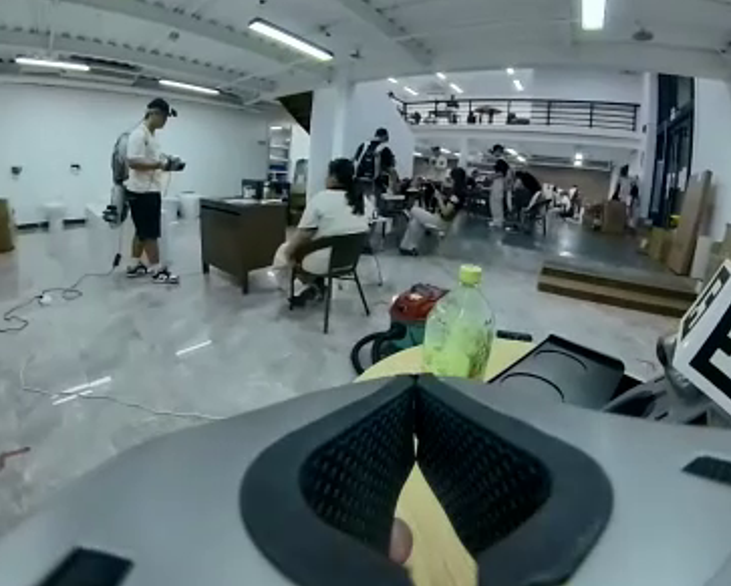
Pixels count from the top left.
The 3D distance between the spot at 301,290 and the spot at 260,81 comes to 4.5 meters.
For the spot at 617,47 versus the spot at 260,81, closer to the camera is the spot at 617,47.
The spot at 395,137 appears at a camera distance of 5.1 meters.
Comparing the spot at 401,139 and the spot at 556,311, the more distant object is the spot at 401,139.
